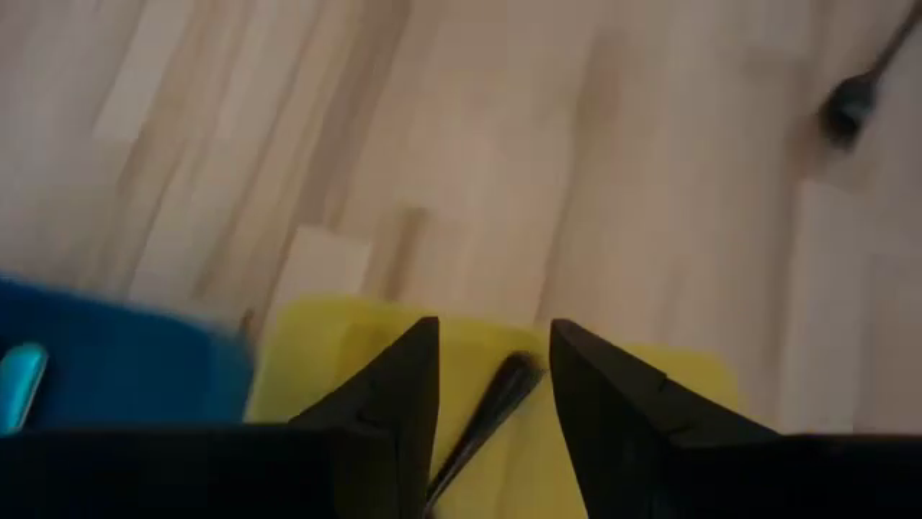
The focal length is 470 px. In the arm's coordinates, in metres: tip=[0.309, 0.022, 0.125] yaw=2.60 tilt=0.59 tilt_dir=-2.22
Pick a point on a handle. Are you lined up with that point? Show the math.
Handle: at (520, 374)
Going straight down, the gripper lands at: (466, 363)
Error right in the picture ≈ 0.028 m
Error up in the picture ≈ -0.005 m
Picture right, in the arm's axes = (cos(yaw), sin(yaw)) = (cos(2.60), sin(2.60)) = (-0.857, 0.516)
Picture up, in the arm's axes = (-sin(yaw), cos(yaw)) = (-0.516, -0.857)
Move = error right * picture right + error up * picture up = 0.028 * (-0.857, 0.516) + (-0.005) * (-0.516, -0.857) = (-0.021, 0.019) m
Target = tip + move = (0.309, 0.022) + (-0.021, 0.019) = (0.288, 0.041) m
Length of the move = sqrt((-0.021)^2 + 0.019^2) = 0.028 m
Lined up (within 0.02 m)? 0.028 >= 0.02, so no
